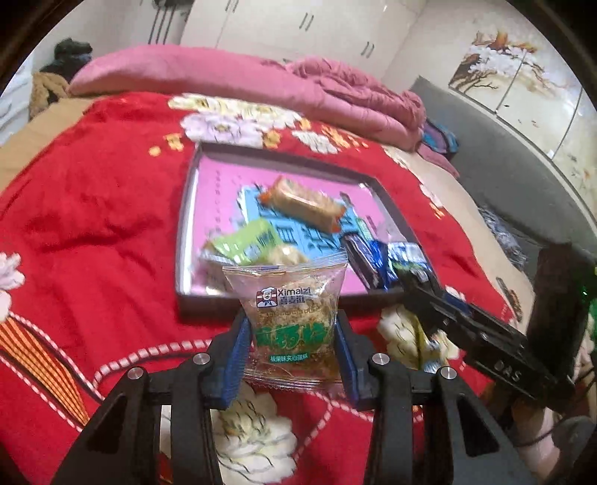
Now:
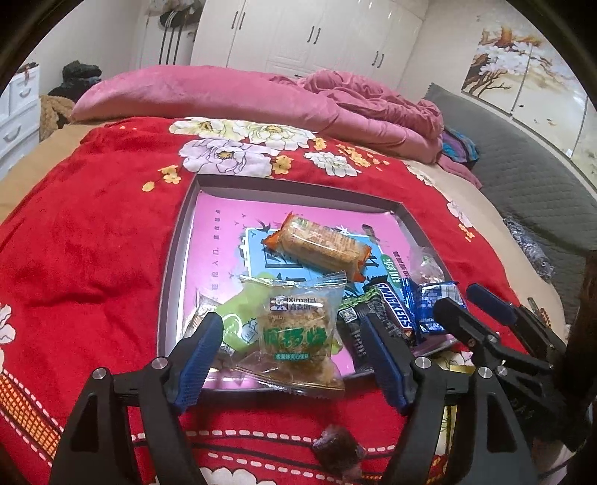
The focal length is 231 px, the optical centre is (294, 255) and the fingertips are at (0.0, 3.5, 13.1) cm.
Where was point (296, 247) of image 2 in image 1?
[284, 203]
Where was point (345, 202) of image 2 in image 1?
[327, 173]
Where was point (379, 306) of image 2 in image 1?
[351, 250]
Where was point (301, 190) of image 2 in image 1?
[289, 161]
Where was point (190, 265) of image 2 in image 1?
[197, 212]
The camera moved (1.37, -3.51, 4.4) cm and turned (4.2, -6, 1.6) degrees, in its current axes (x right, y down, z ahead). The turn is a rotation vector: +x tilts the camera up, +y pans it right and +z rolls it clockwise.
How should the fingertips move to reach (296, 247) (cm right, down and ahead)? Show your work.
In image 1: (284, 203)
Lens distortion: too large to triangulate
Depth ~ 22.0 cm
Right of the camera = (x - centre x) * depth / focal length = (296 - 294) * 22.0 / 231 = 0.2 cm
Down from the camera = (y - centre y) * depth / focal length = (247 - 255) * 22.0 / 231 = -0.8 cm
Offset = (right, down, depth) - fingertips = (0.2, -0.8, 22.0) - (0.0, 3.5, 13.1) = (0.2, -4.3, 8.9) cm
If I closed now, would that point be between the fingertips? no
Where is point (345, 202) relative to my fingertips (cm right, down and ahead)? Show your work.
In image 1: (327, 173)
Lens distortion: too large to triangulate
Depth ~ 31.3 cm
Right of the camera ~ 7.2 cm
Down from the camera ~ -7.5 cm
Offset = (right, down, depth) - fingertips = (7.2, -7.5, 31.3) - (0.0, 3.5, 13.1) = (7.2, -11.0, 18.2) cm
If I closed now, would that point be between the fingertips? no
